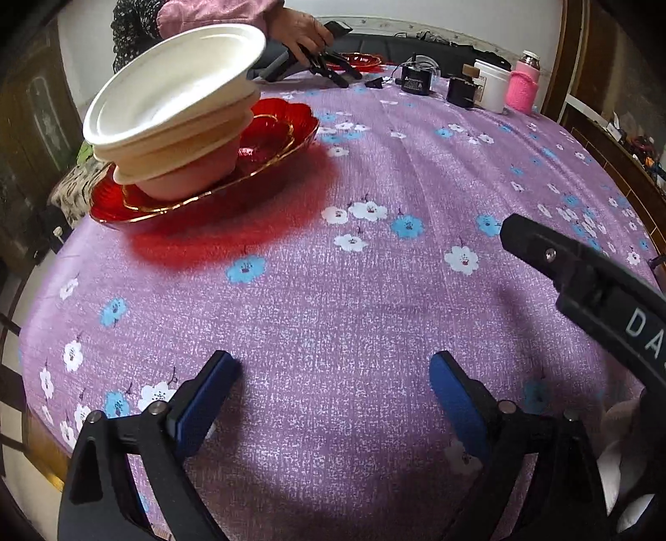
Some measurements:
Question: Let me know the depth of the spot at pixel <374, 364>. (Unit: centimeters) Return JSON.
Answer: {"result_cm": 10.8}

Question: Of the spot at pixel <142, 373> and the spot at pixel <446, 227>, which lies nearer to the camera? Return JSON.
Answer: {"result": "spot at pixel <142, 373>"}

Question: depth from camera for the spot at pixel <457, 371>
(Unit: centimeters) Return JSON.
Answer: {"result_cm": 8.6}

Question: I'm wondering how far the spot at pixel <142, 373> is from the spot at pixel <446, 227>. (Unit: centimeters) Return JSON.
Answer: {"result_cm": 20.2}

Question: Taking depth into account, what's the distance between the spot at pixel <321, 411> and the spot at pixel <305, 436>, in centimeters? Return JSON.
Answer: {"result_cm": 1.3}

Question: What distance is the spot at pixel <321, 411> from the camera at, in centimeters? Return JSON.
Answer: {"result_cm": 9.6}

